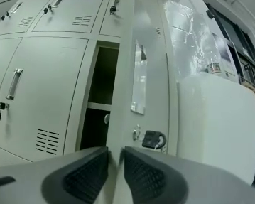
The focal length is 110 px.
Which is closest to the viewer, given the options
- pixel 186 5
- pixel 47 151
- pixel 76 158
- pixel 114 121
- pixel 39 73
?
pixel 76 158

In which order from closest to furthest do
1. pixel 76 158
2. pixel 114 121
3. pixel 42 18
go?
pixel 76 158 < pixel 114 121 < pixel 42 18

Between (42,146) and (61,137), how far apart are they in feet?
0.215

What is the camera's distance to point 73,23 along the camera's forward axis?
0.321 meters

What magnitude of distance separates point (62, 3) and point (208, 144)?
82.3cm

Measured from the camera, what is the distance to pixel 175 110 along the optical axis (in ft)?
1.040

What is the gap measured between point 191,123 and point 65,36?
51.8 centimetres

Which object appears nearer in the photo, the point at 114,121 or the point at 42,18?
the point at 114,121

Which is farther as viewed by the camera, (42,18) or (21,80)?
(42,18)

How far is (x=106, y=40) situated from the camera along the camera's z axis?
333 millimetres

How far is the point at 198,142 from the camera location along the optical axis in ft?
0.960

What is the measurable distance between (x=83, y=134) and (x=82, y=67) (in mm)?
205

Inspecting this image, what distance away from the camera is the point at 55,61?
0.923 feet

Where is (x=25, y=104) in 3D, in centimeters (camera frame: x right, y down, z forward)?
(-30.0, 1.2, 23.8)

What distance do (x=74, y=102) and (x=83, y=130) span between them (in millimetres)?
95

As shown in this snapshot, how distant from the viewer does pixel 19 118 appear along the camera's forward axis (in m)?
0.225

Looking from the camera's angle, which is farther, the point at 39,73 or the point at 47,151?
the point at 39,73

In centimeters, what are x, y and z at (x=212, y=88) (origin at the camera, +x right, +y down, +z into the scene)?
(27.4, -3.8, 29.9)

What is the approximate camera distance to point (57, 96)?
265 millimetres

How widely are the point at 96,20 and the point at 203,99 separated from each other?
48.0cm

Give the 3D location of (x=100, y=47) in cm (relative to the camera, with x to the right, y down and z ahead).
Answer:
(-9.5, -19.8, 34.8)

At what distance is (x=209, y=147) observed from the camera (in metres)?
0.282

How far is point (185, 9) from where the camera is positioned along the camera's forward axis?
1.916ft
